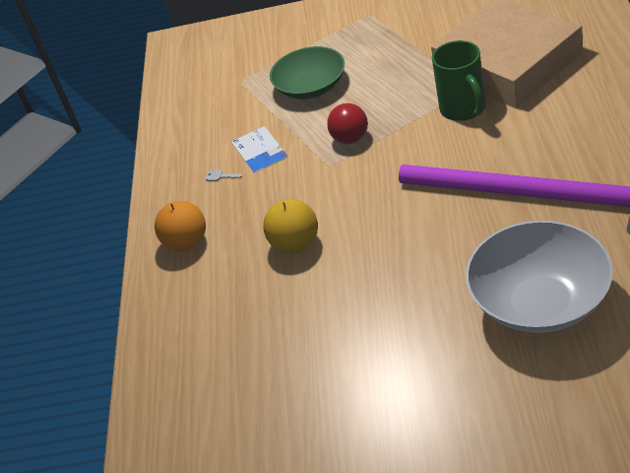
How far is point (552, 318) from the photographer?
1.187 meters

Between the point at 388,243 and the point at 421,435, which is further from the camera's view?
the point at 388,243

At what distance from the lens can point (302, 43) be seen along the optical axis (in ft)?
5.510

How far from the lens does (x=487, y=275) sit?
1.228 meters

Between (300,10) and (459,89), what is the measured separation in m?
0.425

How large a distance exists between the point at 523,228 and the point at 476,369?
18.4cm

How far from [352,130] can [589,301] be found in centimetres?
42.4

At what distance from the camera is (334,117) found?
144.7 cm

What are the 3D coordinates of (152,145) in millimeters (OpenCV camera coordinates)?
(-242, -135, 1570)

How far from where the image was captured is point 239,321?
1284 millimetres

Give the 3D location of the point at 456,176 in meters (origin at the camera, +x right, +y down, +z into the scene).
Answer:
(0.181, -0.076, 1.354)

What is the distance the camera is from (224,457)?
1147mm

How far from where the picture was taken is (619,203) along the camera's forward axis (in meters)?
1.280

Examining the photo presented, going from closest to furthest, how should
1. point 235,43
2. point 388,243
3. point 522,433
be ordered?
point 522,433, point 388,243, point 235,43

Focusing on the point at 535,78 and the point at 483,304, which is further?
the point at 535,78

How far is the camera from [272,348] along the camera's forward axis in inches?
48.97

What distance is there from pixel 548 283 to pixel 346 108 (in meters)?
0.390
